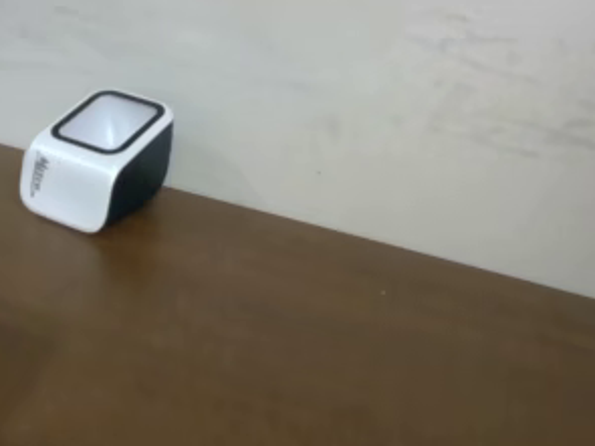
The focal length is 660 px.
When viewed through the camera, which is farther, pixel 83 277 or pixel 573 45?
pixel 573 45

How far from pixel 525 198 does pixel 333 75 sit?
7.99 inches

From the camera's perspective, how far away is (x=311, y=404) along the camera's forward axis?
0.396 meters

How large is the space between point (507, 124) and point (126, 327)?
0.367 metres

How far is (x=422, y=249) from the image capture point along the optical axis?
64.3 centimetres

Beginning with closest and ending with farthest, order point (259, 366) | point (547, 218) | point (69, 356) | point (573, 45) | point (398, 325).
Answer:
point (69, 356)
point (259, 366)
point (398, 325)
point (573, 45)
point (547, 218)

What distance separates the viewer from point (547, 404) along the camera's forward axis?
453mm

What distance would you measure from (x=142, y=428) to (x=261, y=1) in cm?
39.1

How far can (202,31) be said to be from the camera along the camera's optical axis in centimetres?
60.2

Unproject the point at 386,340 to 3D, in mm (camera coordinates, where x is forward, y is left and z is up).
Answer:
(484, -64, -86)

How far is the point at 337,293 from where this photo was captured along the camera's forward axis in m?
0.530

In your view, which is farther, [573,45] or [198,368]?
[573,45]

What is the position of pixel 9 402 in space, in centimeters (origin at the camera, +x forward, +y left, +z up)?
(33.9, 15.8, -9.8)

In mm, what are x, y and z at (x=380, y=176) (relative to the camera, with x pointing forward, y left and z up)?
(624, -75, 42)

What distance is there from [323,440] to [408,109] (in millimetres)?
328

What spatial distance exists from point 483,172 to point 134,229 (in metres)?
0.313

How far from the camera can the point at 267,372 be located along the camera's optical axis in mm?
416

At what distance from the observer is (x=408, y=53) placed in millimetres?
579

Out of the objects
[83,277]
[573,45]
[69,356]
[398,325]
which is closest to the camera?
[69,356]

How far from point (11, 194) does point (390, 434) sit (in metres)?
0.395

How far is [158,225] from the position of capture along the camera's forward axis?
57.8cm

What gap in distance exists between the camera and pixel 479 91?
0.581 meters

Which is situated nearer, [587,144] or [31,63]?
[587,144]
